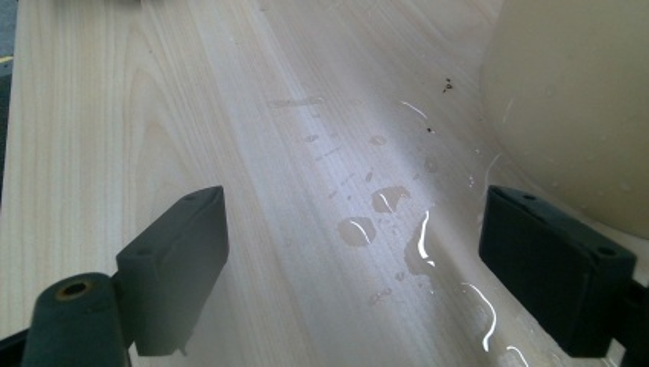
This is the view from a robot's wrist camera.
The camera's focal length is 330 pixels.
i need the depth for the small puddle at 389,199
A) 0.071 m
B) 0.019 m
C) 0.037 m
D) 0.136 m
D
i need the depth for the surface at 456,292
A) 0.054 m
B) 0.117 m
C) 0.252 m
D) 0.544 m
B
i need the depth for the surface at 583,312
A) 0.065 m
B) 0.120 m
A
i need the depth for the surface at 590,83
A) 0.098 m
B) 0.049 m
A
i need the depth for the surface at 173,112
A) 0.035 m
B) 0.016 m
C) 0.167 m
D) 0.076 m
C
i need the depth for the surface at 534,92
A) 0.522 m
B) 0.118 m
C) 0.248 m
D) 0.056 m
B
